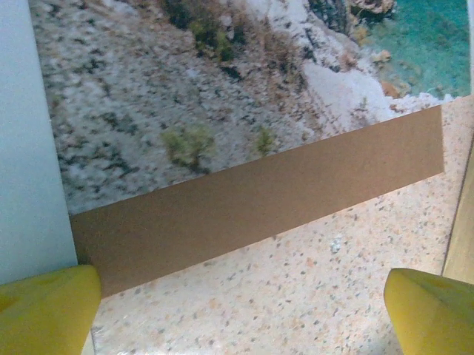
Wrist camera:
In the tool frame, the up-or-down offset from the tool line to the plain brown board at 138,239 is 0.8cm up.
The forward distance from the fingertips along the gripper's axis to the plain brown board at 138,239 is 1.1cm.
